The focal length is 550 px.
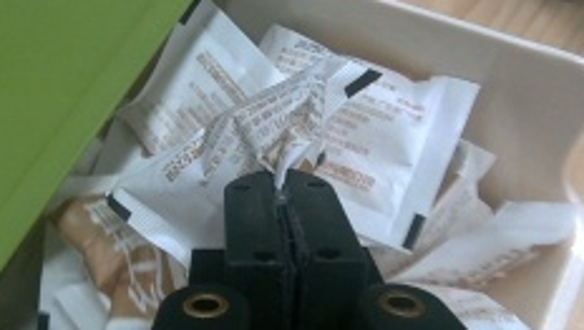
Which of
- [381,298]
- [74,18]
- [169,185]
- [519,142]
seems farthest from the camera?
[519,142]

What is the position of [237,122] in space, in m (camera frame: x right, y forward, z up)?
(-0.012, 0.122, 0.009)

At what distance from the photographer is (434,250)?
6.00 inches

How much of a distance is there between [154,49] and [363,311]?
8.7cm

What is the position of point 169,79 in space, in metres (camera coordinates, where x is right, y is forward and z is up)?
(-0.036, 0.157, 0.025)

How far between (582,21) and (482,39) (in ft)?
0.545

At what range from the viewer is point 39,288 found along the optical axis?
0.148m

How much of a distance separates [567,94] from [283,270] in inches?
4.07

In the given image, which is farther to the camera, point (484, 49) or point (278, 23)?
point (278, 23)

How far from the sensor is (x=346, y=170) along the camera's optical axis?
0.510 ft

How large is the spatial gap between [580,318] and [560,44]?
0.129 m

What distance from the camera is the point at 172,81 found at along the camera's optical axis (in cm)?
15.7

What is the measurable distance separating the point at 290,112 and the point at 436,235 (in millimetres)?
59

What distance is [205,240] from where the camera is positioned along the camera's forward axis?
116 mm

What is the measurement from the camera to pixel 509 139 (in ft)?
0.559

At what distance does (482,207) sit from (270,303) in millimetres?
101

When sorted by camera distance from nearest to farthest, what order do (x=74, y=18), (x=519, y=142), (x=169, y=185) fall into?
(x=169, y=185)
(x=74, y=18)
(x=519, y=142)

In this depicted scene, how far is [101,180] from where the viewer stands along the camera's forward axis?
0.469 ft

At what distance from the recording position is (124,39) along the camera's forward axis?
0.136m

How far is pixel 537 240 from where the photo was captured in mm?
167

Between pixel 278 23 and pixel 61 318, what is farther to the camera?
pixel 278 23

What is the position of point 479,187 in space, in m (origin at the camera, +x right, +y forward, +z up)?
(0.059, 0.183, -0.008)

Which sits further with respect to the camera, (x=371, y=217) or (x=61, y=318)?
(x=371, y=217)
